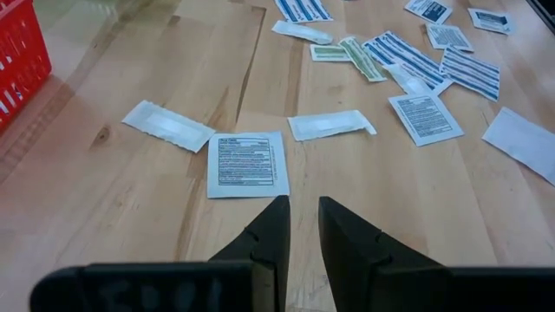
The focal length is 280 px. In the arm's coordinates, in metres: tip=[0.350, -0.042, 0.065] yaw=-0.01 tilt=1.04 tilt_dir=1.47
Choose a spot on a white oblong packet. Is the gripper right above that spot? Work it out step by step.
White oblong packet: pixel (313, 126)
Spot straight below the gripper: (282, 258)
Gap right in the image ≈ 0.022 m
Gap up in the image ≈ 0.097 m
Image right, in the arm's axes = (cos(yaw), sin(yaw)) = (cos(-0.01), sin(-0.01)) = (1.000, -0.010)
Image up, in the arm's axes = (-sin(yaw), cos(yaw)) = (0.010, 1.000)
Move = gap right × image right + gap up × image up = 0.022 × (1.000, -0.010) + 0.097 × (0.010, 1.000) = (0.023, 0.097) m
Goal = tip + move = (0.350, -0.042) + (0.023, 0.097) = (0.373, 0.055) m
Length of the move = √(0.023² + 0.097²) = 0.100 m
Lined up (within 0.02 m)? 0.100 ≥ 0.02, so no
